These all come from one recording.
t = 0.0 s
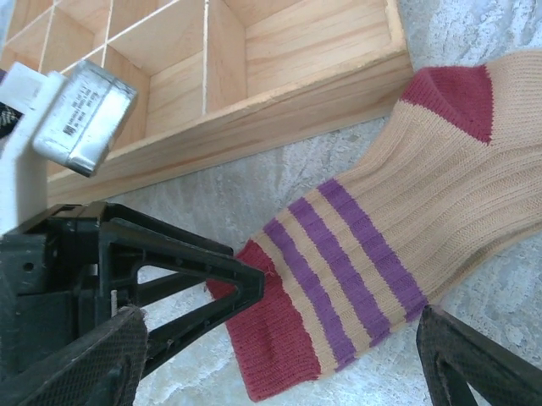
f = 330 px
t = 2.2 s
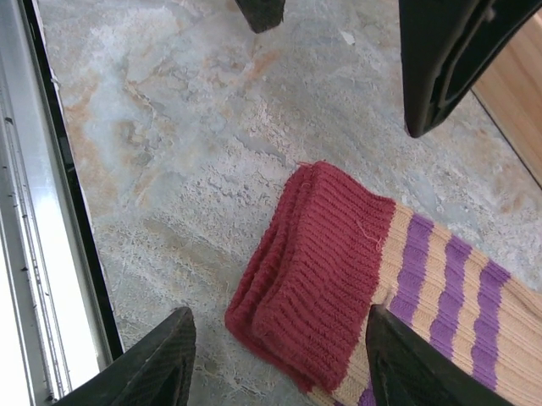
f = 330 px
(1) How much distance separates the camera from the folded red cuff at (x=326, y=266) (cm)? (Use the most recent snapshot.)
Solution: Approx. 12.0 centimeters.
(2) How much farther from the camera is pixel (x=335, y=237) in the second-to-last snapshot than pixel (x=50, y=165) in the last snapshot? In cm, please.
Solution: 5.5 centimeters.
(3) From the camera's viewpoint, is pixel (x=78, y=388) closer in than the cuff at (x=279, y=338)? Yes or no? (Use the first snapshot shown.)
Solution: Yes.
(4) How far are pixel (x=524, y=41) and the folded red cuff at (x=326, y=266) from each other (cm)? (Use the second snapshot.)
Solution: Approx. 18.8 centimeters.
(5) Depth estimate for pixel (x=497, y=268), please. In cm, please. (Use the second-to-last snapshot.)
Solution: Approx. 14.8 centimeters.
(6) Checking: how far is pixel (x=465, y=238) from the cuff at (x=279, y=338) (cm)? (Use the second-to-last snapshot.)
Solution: Approx. 10.8 centimeters.
